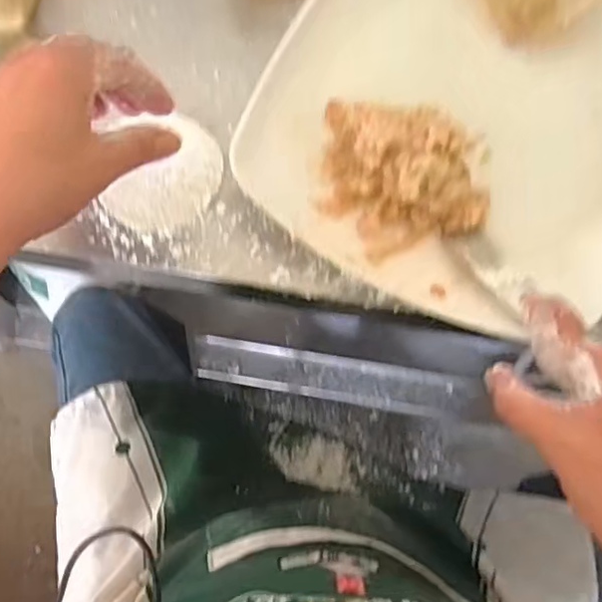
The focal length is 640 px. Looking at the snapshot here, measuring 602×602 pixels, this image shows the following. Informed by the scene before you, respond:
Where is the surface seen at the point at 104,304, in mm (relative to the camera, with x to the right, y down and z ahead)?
(-212, 5, 666)

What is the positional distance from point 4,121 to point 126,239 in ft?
0.442

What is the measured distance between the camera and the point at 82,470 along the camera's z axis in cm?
55.7

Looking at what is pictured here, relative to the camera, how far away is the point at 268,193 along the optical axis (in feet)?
1.270

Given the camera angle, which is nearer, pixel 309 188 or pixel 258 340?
pixel 309 188

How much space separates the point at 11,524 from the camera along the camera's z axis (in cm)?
112.7

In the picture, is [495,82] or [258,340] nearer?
[495,82]

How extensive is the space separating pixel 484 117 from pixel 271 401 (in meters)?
0.804

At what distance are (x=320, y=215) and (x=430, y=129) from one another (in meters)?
0.074

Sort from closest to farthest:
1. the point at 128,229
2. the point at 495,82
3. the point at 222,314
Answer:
the point at 128,229 → the point at 495,82 → the point at 222,314

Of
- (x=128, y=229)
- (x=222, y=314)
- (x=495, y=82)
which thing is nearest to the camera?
(x=128, y=229)

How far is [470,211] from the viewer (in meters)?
0.393

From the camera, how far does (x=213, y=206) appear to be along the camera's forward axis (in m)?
0.404

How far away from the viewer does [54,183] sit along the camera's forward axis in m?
0.279

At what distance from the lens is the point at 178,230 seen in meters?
0.399

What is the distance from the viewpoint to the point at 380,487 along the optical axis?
63.4cm

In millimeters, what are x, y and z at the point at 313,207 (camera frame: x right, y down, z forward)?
(4, -53, 402)

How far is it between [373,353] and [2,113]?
0.787 meters

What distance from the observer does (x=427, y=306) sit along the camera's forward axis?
38.7 centimetres

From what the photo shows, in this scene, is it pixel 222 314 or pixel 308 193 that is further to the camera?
pixel 222 314

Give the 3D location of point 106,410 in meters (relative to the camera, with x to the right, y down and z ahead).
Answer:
(-0.188, 0.105, 0.582)

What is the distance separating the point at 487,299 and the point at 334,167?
4.76 inches

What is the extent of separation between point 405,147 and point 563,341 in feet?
0.460
